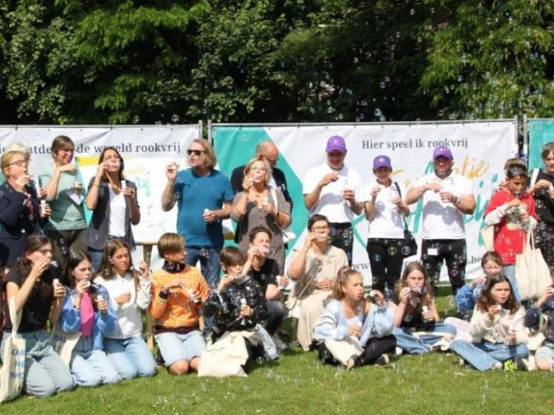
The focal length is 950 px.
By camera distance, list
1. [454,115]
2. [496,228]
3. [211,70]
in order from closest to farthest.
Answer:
[496,228] < [454,115] < [211,70]

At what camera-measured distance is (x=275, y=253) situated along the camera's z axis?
768 cm

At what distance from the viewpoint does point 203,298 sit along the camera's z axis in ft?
23.1

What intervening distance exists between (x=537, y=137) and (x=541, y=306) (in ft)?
12.4

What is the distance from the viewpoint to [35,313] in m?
6.29

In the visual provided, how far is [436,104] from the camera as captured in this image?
50.7ft

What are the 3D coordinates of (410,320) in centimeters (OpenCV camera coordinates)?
(106, 89, 755)

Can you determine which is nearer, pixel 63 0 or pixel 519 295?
pixel 519 295

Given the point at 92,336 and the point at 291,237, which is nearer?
the point at 92,336

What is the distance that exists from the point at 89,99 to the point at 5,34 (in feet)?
7.28

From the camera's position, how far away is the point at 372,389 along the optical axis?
6.11 metres

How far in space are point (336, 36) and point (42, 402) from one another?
13.1m

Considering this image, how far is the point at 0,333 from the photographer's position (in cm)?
677

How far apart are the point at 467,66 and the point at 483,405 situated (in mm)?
9482

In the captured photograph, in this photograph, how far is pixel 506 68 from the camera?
14192 millimetres

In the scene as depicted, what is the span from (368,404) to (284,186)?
2.83 m

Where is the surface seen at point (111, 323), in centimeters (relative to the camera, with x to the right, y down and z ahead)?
(-118, 83, 672)

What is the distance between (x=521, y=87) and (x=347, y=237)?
684 cm

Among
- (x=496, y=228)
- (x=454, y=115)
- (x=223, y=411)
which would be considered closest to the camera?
(x=223, y=411)

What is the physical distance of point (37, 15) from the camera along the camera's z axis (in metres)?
18.6

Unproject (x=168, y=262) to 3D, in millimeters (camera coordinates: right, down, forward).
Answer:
(-812, 413, 7078)

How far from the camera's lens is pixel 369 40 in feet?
58.1
